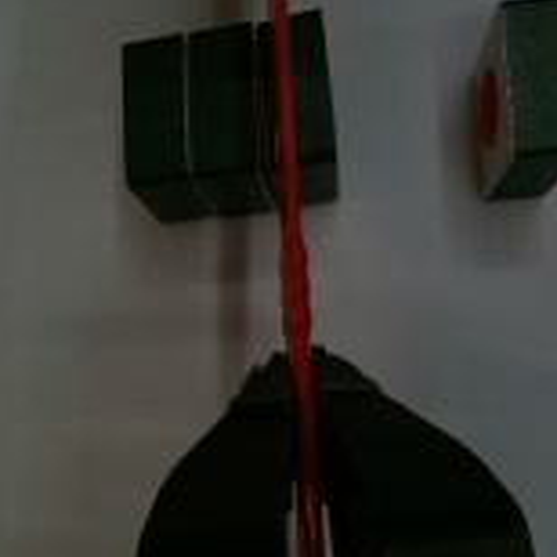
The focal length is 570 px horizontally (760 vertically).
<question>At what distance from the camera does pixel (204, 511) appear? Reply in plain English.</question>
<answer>From where the picture was taken, pixel (204, 511) is about 7.7 centimeters away.</answer>
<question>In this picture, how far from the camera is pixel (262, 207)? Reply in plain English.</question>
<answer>From the viewpoint of this photo, pixel (262, 207) is 19.6 centimeters away.</answer>
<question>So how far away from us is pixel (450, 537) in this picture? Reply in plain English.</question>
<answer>The camera sees pixel (450, 537) at a depth of 7.1 centimeters.</answer>
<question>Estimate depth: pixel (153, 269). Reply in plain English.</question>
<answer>Relative to the camera, pixel (153, 269) sits at a depth of 20.5 centimeters.</answer>
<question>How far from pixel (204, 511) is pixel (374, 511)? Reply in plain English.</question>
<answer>In the real scene, pixel (374, 511) and pixel (204, 511) are separated by 2.3 centimeters, point to point.</answer>
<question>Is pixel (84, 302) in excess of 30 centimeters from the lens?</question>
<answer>no</answer>
